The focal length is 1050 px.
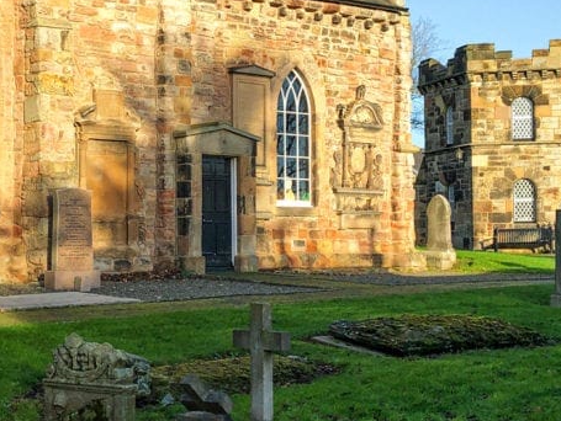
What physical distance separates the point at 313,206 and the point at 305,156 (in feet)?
4.18

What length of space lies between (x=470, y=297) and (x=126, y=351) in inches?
305

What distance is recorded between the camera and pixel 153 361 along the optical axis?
11704 mm

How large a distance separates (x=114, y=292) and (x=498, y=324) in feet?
23.8

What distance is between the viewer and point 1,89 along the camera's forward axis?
19990 millimetres

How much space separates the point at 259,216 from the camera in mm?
25142

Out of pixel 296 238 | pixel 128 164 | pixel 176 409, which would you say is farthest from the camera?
pixel 296 238

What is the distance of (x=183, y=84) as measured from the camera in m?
22.7

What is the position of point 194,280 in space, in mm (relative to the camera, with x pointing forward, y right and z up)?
(21445, -1770, -1416)

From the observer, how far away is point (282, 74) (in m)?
25.8

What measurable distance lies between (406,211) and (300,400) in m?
18.5

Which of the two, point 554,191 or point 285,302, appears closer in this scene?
point 285,302

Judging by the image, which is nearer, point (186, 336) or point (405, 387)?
point (405, 387)

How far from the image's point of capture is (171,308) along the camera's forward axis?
51.5ft

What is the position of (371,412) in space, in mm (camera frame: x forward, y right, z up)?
(9691, 811, -1823)

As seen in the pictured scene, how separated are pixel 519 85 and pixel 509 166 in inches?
148

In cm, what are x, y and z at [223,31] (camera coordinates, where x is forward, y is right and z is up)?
(2467, -134, 426)

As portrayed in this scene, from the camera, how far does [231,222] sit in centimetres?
2445

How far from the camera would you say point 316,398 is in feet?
33.7

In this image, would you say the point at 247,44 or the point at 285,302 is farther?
the point at 247,44

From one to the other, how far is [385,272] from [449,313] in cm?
1070

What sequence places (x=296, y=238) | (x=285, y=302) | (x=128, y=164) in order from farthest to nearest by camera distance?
(x=296, y=238) > (x=128, y=164) > (x=285, y=302)

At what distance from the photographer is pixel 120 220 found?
2156cm
